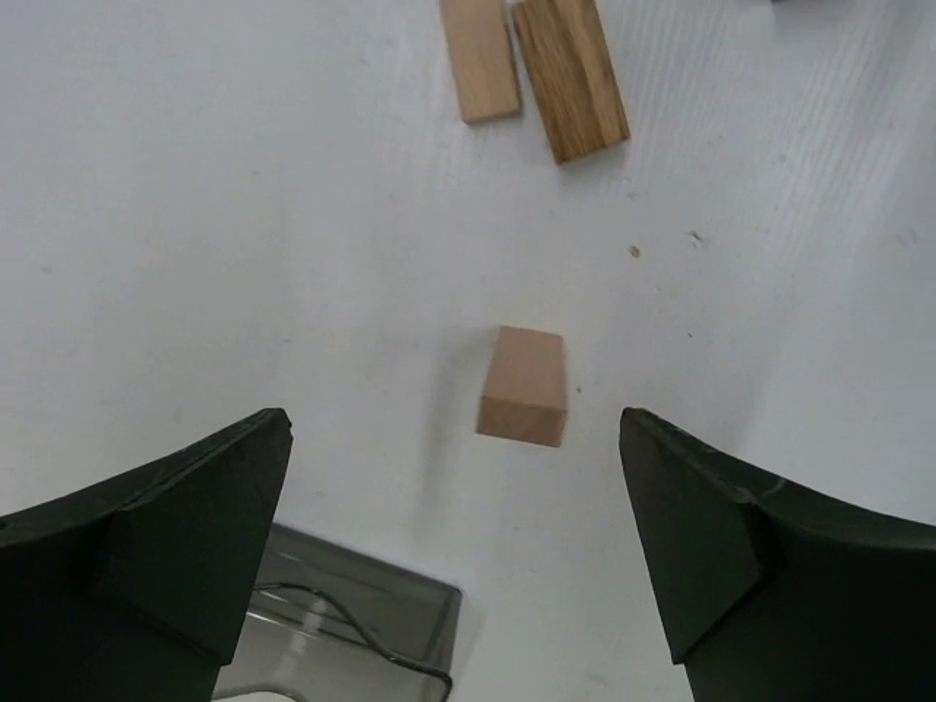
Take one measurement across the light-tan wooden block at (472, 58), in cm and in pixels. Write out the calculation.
Actual size: about 2.5 cm
Edges: (450, 63), (512, 51)
Size in the image = sqrt((512 - 450)^2 + (63 - 51)^2) = 63 px
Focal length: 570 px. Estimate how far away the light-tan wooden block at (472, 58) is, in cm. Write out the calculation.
Depth = focal length * actual size / size in the image = 570 * 2.5 / 63 = 22.6 cm
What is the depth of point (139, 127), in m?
0.262
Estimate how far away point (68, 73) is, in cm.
25.8
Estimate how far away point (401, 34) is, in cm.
23.6
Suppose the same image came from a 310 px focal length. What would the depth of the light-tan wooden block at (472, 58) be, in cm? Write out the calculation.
Depth = focal length * actual size / size in the image = 310 * 2.5 / 63 = 12.3 cm
